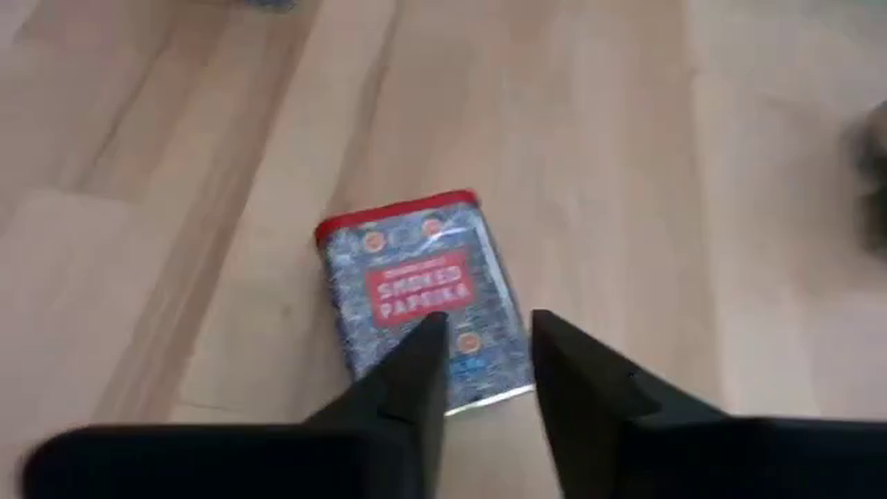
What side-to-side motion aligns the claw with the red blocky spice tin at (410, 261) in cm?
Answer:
Something like 2.3 cm to the left.
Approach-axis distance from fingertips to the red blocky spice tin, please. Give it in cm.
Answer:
Approximately 5.5 cm.
